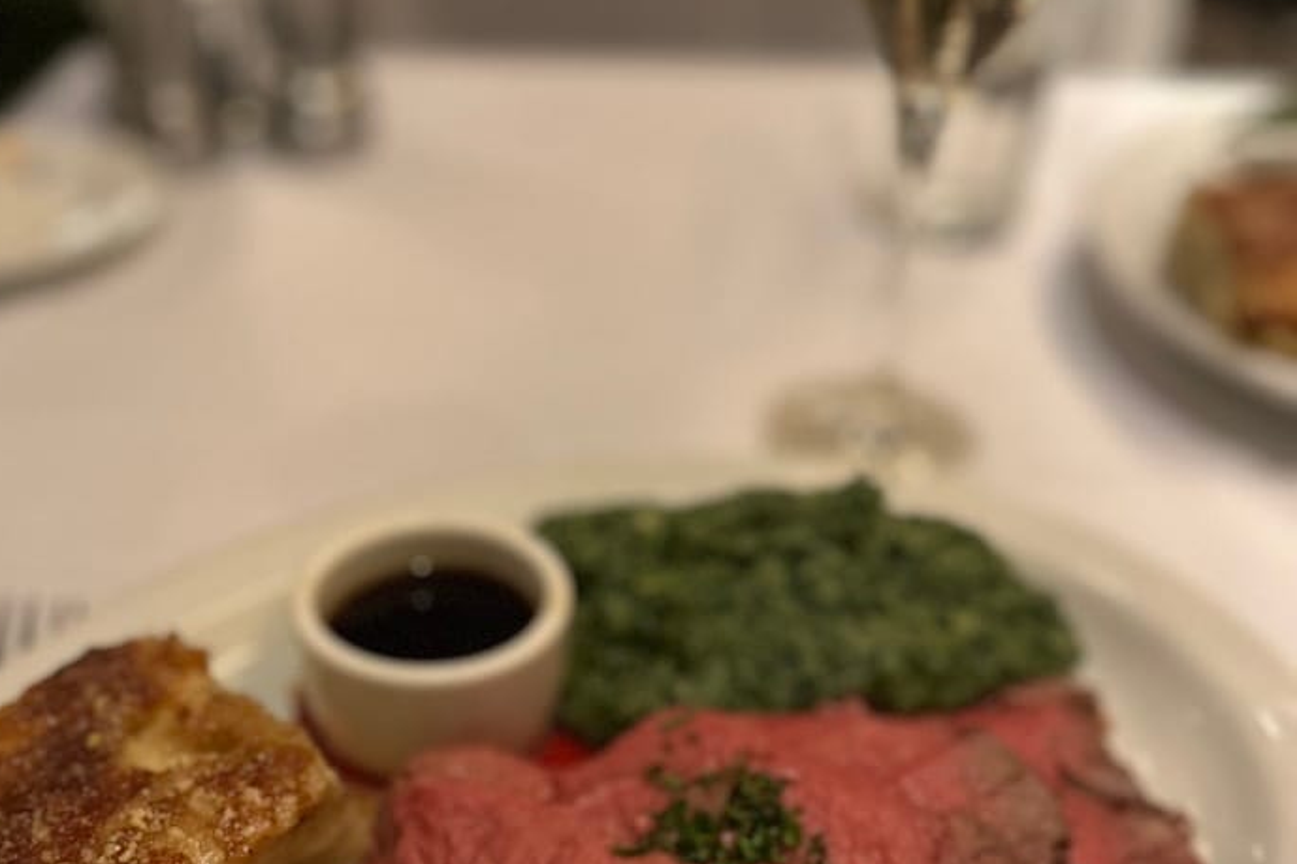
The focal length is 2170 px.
(1) Can you estimate how wide the white ramekin actually is in m? Digits only.
Solution: 0.067
